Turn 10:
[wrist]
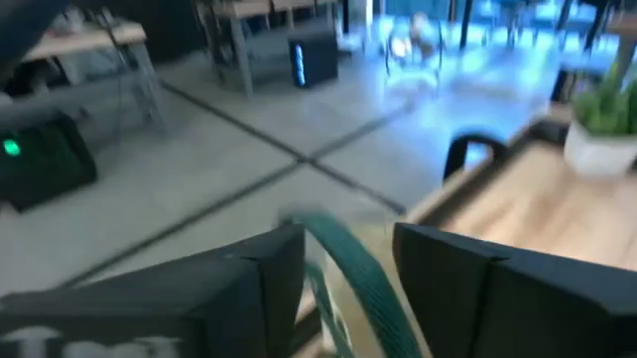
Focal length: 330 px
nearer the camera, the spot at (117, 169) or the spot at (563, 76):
spot at (563, 76)
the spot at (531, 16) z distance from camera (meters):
3.5
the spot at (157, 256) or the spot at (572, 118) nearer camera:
spot at (572, 118)
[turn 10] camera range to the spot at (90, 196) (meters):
2.1
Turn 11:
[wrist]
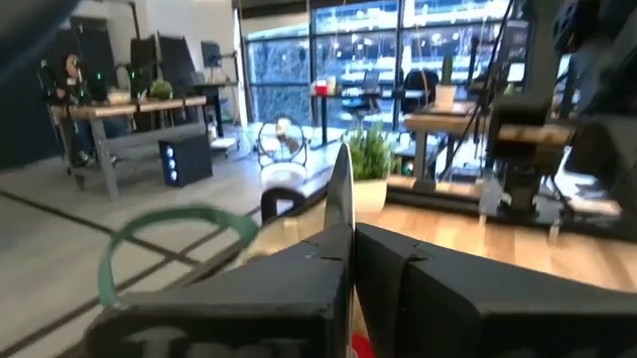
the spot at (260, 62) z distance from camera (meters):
5.3
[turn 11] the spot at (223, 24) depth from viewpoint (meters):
4.7
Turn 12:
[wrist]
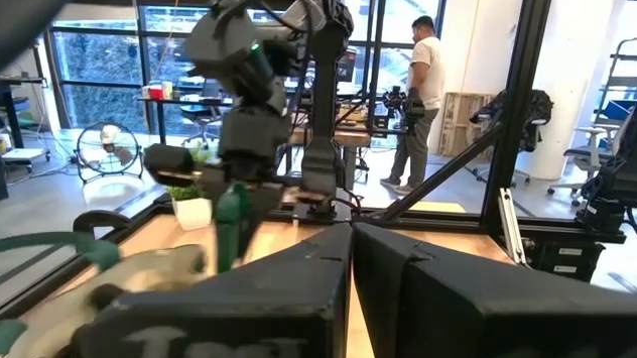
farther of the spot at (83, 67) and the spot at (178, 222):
spot at (83, 67)
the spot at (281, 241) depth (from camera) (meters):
0.6
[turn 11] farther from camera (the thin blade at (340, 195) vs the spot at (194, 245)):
spot at (194, 245)
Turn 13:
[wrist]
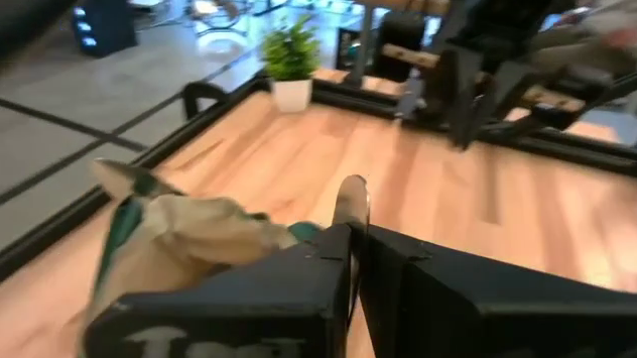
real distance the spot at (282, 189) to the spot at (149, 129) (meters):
1.9
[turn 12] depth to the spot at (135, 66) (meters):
4.4
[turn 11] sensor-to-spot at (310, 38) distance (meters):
4.8
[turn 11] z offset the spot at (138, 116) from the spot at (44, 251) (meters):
1.1
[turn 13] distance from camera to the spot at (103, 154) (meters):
1.8
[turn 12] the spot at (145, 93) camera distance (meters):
4.0
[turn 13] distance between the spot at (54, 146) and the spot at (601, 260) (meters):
2.4
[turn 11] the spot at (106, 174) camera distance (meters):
3.0
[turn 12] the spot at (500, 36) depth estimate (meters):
3.7
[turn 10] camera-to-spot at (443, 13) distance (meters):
4.1
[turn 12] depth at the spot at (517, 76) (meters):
0.6
